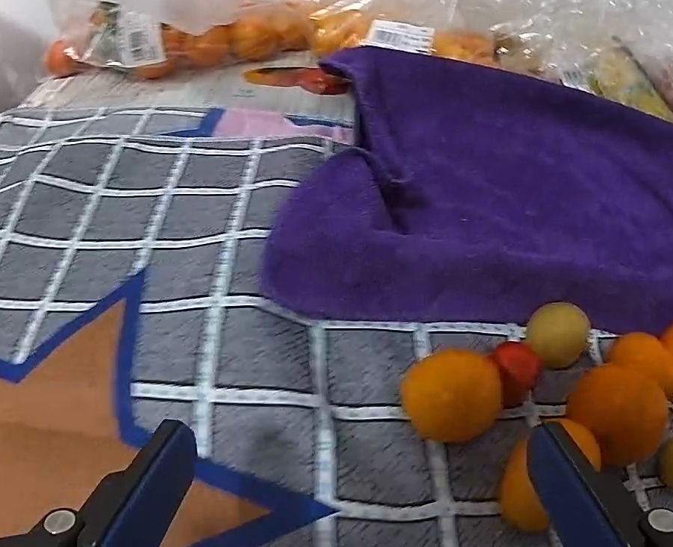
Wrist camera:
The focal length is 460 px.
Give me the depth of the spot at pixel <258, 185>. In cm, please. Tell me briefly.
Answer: About 23.1 cm.
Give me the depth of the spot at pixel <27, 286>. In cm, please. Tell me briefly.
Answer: About 18.1 cm.
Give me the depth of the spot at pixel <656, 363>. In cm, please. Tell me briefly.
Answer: About 15.2 cm.
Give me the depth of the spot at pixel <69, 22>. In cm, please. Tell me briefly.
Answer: About 27.5 cm.
